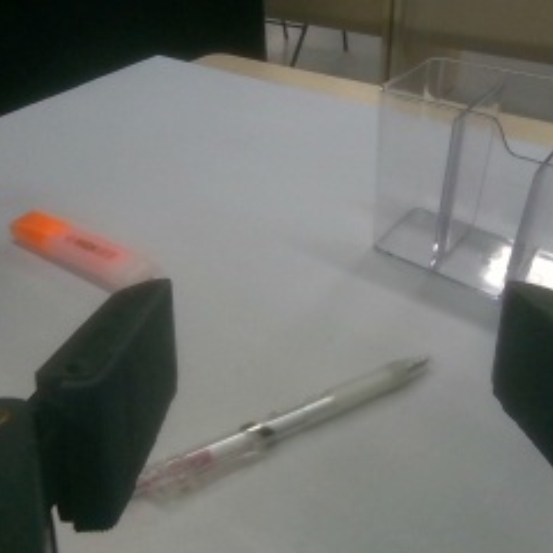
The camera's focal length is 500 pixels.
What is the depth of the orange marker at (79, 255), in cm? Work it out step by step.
Physical size ≈ 2.6 cm
Edge pixels: (72, 271), (90, 234)
Size in the image = √((90 − 72)² + (271 − 234)²) = 41 px
Distance from the camera = focal length × physical size ÷ size in the image = 500 × 2.6 ÷ 41 = 31.7 cm
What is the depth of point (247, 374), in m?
0.249
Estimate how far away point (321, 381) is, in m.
0.244
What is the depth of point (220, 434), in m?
0.226
